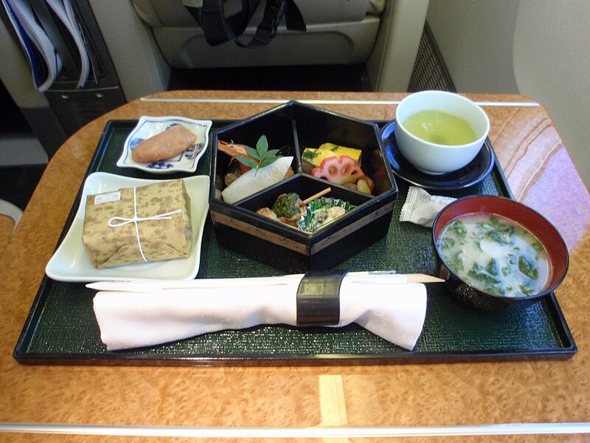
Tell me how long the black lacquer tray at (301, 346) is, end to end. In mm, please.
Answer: Around 350mm.
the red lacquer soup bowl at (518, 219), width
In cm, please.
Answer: Around 9.7cm.
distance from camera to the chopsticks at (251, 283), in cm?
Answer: Around 42.1cm.
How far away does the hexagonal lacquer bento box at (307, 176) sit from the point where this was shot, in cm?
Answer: Around 46.2cm.
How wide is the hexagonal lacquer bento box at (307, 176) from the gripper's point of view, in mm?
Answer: Around 133mm.
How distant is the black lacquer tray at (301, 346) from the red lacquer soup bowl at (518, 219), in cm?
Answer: Around 17.9cm.
